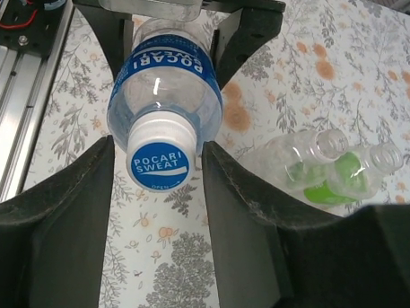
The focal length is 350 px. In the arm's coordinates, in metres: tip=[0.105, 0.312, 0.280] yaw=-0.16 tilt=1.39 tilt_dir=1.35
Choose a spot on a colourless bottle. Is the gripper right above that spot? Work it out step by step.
Colourless bottle: at (296, 153)
Where the gripper would land: (158, 148)
Error right in the picture ≈ 0.195 m
Error up in the picture ≈ 0.076 m
Picture right, in the arm's axes = (cos(yaw), sin(yaw)) = (cos(-0.16), sin(-0.16)) = (0.987, -0.159)
Picture up, in the arm's axes = (-sin(yaw), cos(yaw)) = (0.159, 0.987)
Move = error right * picture right + error up * picture up = 0.195 * (0.987, -0.159) + 0.076 * (0.159, 0.987) = (0.205, 0.044) m
New position = tip + move = (0.105, 0.312) + (0.205, 0.044) = (0.310, 0.356) m
Distance to move = sqrt(0.205^2 + 0.044^2) = 0.210 m
Lined up (within 0.02 m)? 0.210 >= 0.02, so no
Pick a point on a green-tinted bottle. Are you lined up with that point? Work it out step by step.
Green-tinted bottle: at (348, 175)
Where the gripper would land: (158, 148)
Error right in the picture ≈ 0.261 m
Error up in the picture ≈ 0.060 m, after correcting for the viewing angle (in raw pixels, the point is below the landing spot)
Picture right, in the arm's axes = (cos(yaw), sin(yaw)) = (cos(-0.16), sin(-0.16)) = (0.987, -0.159)
Picture up, in the arm's axes = (-sin(yaw), cos(yaw)) = (0.159, 0.987)
Move = error right * picture right + error up * picture up = 0.261 * (0.987, -0.159) + 0.060 * (0.159, 0.987) = (0.267, 0.018) m
New position = tip + move = (0.105, 0.312) + (0.267, 0.018) = (0.372, 0.330) m
Distance to move = sqrt(0.267^2 + 0.018^2) = 0.268 m
Lined up (within 0.02 m)? 0.268 >= 0.02, so no
